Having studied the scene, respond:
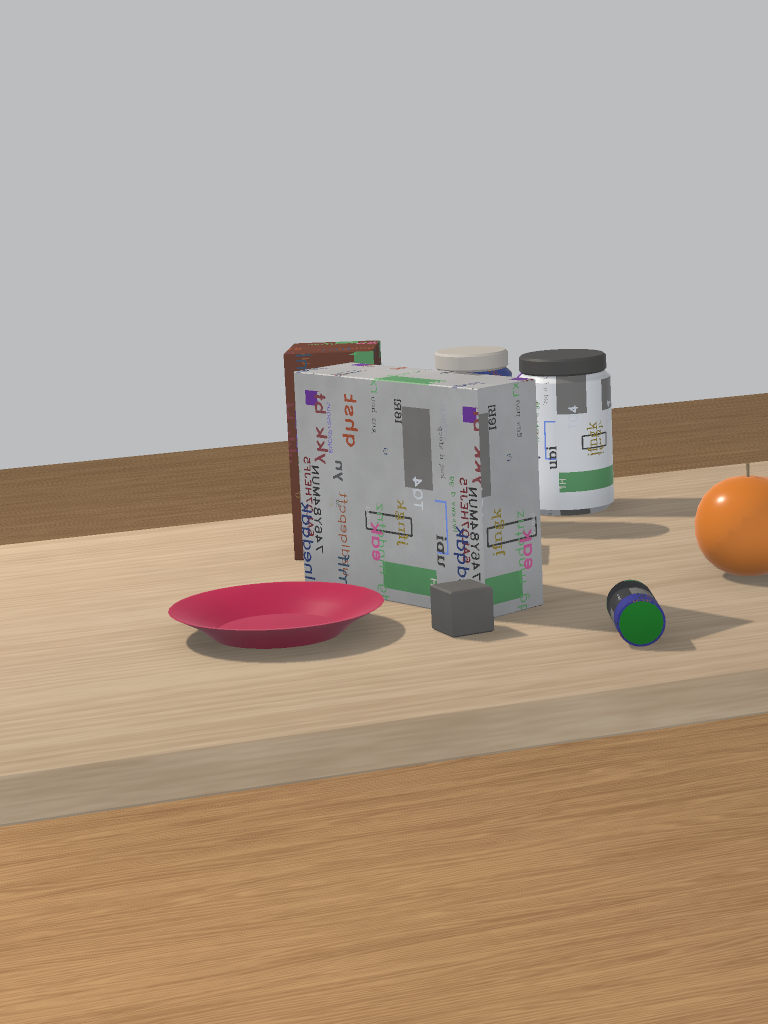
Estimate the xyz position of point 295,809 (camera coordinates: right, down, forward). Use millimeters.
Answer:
(-122, 411, 3304)

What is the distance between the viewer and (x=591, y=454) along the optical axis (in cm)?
206.3

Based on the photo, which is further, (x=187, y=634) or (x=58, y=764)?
(x=187, y=634)

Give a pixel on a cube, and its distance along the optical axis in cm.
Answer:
(462, 608), 165.4 cm

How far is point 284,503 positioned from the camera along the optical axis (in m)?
5.621

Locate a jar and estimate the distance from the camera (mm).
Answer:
[572,429], 2054 mm

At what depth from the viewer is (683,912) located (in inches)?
111.83

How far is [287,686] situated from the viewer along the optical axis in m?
1.547

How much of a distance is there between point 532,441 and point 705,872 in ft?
4.547

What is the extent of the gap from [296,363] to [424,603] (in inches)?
10.43

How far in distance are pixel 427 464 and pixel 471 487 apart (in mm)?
46

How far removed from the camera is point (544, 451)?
2063 millimetres

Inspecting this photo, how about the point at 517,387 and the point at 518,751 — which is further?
the point at 518,751

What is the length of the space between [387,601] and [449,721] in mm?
320

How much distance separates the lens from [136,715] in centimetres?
149.4

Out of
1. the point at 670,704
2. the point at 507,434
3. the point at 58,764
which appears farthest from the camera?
the point at 507,434

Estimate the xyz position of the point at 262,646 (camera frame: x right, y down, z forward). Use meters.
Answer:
(-0.084, 0.093, 1.647)

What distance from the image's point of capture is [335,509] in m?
1.805

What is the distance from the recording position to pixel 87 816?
10.882 ft
